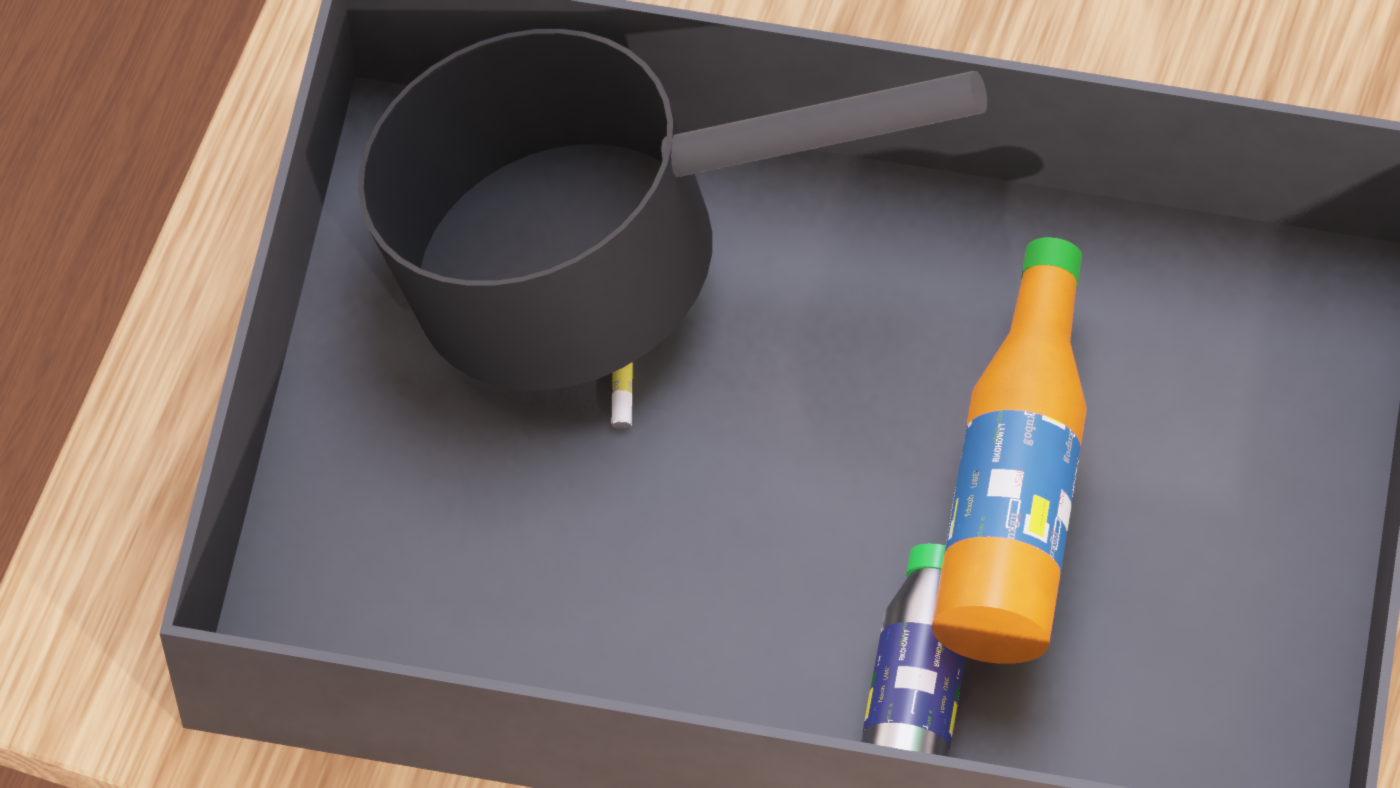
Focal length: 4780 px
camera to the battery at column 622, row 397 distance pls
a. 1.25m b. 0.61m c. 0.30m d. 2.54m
d
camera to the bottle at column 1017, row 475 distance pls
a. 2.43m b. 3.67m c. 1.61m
a
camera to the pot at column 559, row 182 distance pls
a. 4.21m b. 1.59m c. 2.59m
c
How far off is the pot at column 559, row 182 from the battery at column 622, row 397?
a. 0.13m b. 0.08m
a
